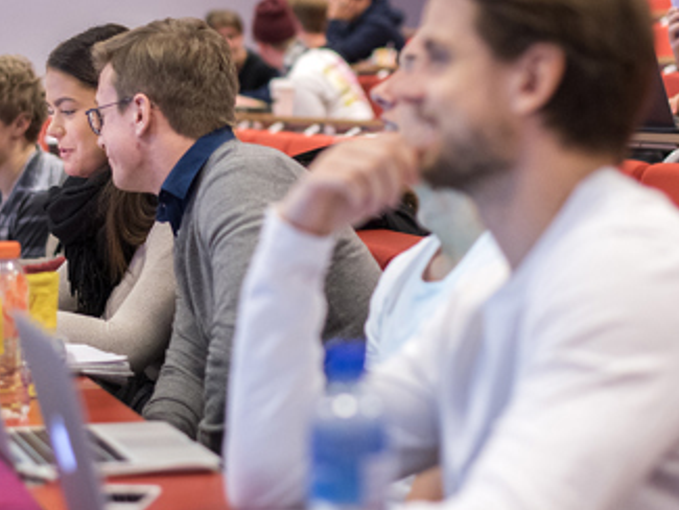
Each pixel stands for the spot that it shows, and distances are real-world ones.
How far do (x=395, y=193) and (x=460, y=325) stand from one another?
0.15 metres

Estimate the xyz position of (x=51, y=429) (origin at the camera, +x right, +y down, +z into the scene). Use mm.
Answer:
(-298, 180, 1317)

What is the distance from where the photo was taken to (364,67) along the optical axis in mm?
8342

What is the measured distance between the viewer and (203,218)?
7.26 feet

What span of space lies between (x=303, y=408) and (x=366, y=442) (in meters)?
0.34

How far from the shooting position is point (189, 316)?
2335 mm

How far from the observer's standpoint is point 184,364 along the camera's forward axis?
2306 millimetres

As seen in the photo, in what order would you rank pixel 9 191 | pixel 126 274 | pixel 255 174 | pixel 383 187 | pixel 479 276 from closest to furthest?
pixel 383 187 < pixel 479 276 < pixel 255 174 < pixel 126 274 < pixel 9 191

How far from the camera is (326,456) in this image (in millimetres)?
929

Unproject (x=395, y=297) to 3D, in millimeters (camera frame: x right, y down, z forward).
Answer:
(79, 60, 1799)

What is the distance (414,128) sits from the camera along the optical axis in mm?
1195

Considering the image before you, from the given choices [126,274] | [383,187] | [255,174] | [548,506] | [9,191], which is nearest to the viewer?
[548,506]

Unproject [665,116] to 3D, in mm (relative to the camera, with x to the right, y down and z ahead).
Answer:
(953, -407, 3765)

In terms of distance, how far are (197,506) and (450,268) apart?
51 cm

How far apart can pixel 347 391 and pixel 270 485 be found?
0.33m

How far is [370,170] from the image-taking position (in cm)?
117

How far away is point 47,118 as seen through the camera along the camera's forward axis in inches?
170

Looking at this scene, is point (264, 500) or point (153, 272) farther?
point (153, 272)

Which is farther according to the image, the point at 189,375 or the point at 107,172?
the point at 107,172

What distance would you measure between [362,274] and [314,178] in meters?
1.03

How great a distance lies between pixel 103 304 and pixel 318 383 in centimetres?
164

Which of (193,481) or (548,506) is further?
(193,481)

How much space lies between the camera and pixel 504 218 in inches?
46.3
